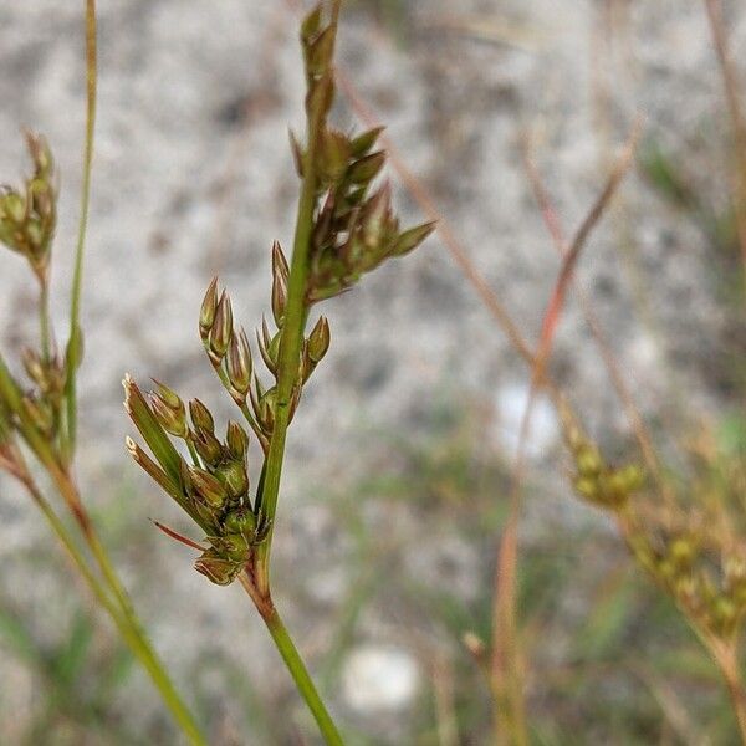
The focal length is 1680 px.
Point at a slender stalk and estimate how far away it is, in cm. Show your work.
Pixel: (129, 613)
Opposite edges: (55, 469), (197, 745)
Apparent size = √((197 - 55)² + (745 - 469)²) = 310 px
True size ≈ 1.9 cm
Distance from the camera = focal length · true size / apparent size = 1680 · 1.9 / 310 = 10.3 cm
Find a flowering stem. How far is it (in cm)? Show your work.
Pixel: (294, 663)
Opposite edges: (245, 573), (338, 745)
Apparent size = √((338 - 245)² + (745 - 573)²) = 196 px
True size ≈ 1.0 cm
Distance from the camera = focal length · true size / apparent size = 1680 · 1.0 / 196 = 8.6 cm
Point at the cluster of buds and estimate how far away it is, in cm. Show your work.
Pixel: (346, 187)
Opposite edges: (313, 13), (358, 279)
Apparent size = √((358 - 313)² + (279 - 13)²) = 270 px
True size ≈ 1.3 cm
Distance from the camera = focal length · true size / apparent size = 1680 · 1.3 / 270 = 8.1 cm
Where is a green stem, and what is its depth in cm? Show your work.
Pixel: (122, 623)
Opposite edges: (27, 481), (204, 745)
Apparent size = √((204 - 27)² + (745 - 481)²) = 318 px
True size ≈ 2.0 cm
Distance from the camera = focal length · true size / apparent size = 1680 · 2.0 / 318 = 10.6 cm
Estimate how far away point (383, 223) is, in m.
0.081
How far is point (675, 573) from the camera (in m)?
0.119
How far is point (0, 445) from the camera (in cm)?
10.2
